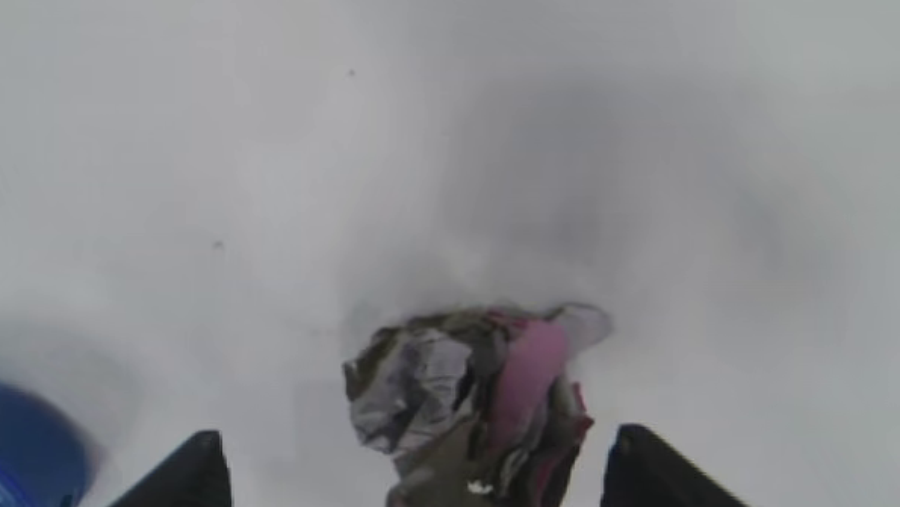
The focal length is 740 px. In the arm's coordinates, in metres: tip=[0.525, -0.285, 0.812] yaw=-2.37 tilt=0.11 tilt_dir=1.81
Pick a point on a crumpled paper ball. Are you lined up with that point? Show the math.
Crumpled paper ball: pixel (477, 423)
Where the gripper would land: (412, 450)
Error right in the picture ≈ 0.010 m
Error up in the picture ≈ 0.006 m
Picture right, in the arm's axes = (cos(yaw), sin(yaw)) = (cos(-2.37), sin(-2.37)) = (-0.717, -0.697)
Picture up, in the arm's axes = (-sin(yaw), cos(yaw)) = (0.697, -0.717)
Move = error right * picture right + error up * picture up = 0.010 * (-0.717, -0.697) + 0.006 * (0.697, -0.717) = (-0.003, -0.011) m
Target = tip + move = (0.525, -0.285) + (-0.003, -0.011) = (0.522, -0.296) m
Distance to move = sqrt((-0.003)^2 + (-0.011)^2) = 0.011 m
Lined up (within 0.02 m)? 0.011 < 0.02, so yes
